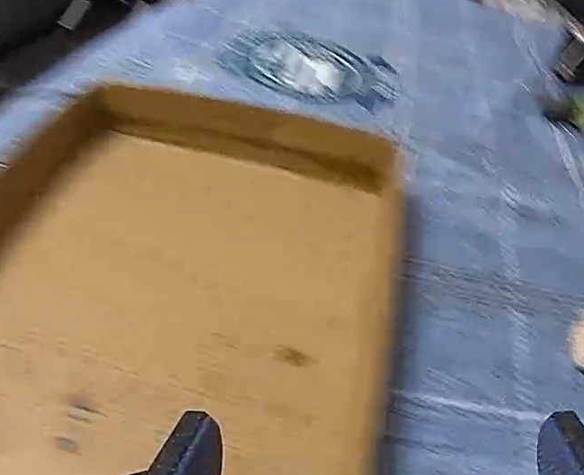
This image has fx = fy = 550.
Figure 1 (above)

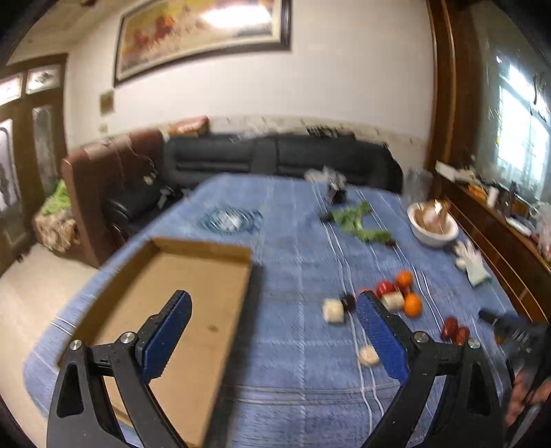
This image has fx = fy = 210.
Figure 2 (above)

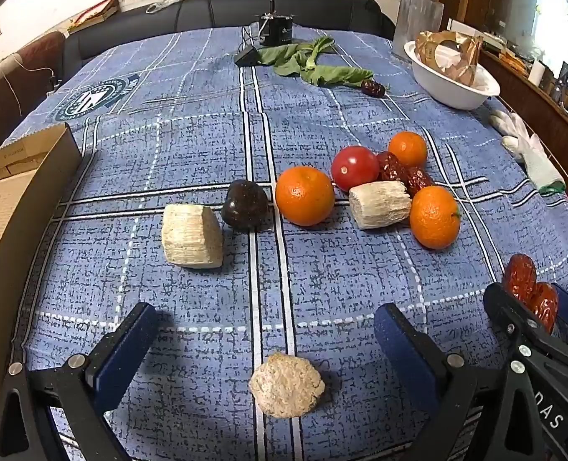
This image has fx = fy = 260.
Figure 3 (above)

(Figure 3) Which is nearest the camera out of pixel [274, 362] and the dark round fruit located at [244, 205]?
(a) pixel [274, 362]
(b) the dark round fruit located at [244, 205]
(a)
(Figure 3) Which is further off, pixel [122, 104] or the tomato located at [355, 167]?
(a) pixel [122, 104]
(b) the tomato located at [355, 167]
(a)
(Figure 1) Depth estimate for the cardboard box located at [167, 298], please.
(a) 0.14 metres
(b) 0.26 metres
(b)
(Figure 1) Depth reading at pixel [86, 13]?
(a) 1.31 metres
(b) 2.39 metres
(a)
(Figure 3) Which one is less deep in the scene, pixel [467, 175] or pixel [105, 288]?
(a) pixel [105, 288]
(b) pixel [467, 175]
(a)
